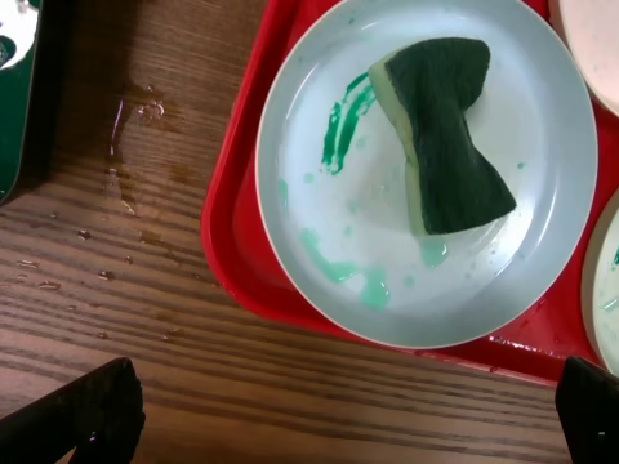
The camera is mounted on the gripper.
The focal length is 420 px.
Operator: Moving the green sponge away from the photo's centre by pulling: which side is the puller on, left or right?
Robot: right
Operator: The white plate at <436, 290> would linger in the frame longest under a pan in which direction, left or right?
Robot: right
